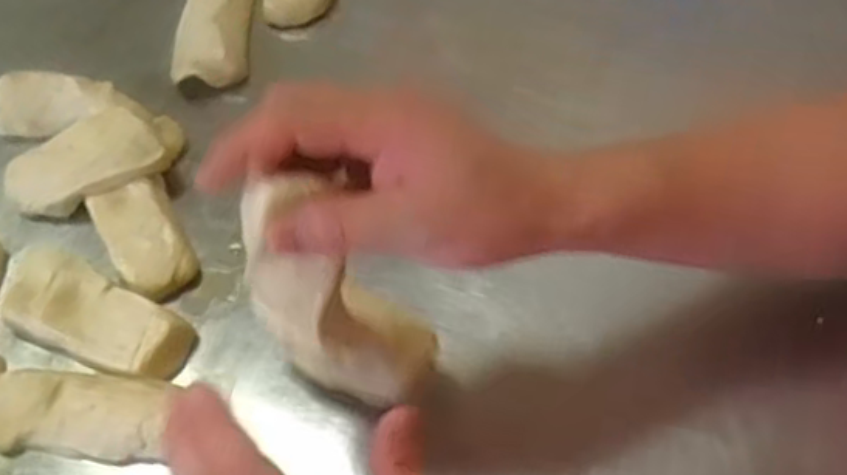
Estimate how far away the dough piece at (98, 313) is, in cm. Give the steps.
Opposite edges: (7, 272), (187, 362)
Real size: about 12.6 cm
Size in pixels = sqrt((187 - 7)^2 + (362 - 272)^2) = 201 px
Focal length: about 920 px
Distance = focal length * real size / size in pixels = 920 * 12.6 / 201 = 57.7 cm
